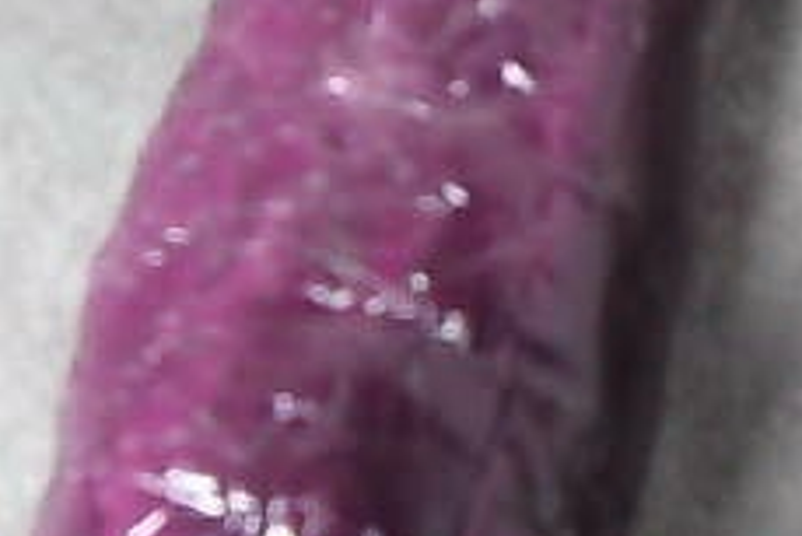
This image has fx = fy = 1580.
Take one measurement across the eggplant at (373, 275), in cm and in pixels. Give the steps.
Real size ≈ 3.6 cm
Edges: (117, 223), (608, 323)
Size in the image = √((608 − 117)² + (323 − 223)²) = 501 px
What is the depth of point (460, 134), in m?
0.105
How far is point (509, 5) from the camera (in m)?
0.107
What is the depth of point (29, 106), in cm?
14.6
